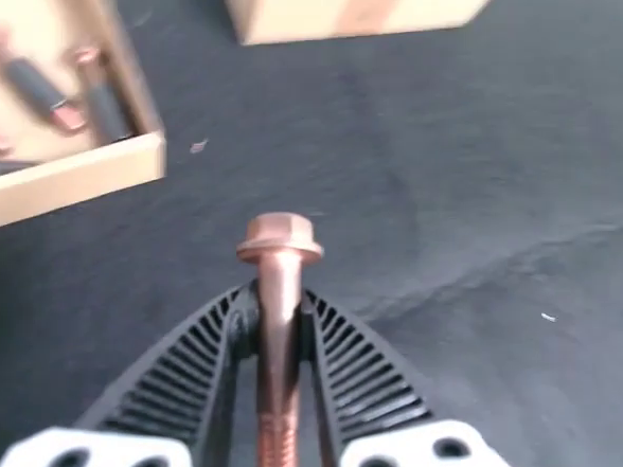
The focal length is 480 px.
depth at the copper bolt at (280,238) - 12.6 cm
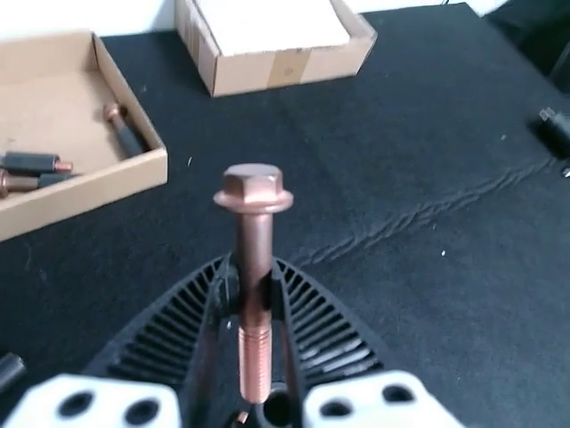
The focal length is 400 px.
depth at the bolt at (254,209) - 10.8 cm
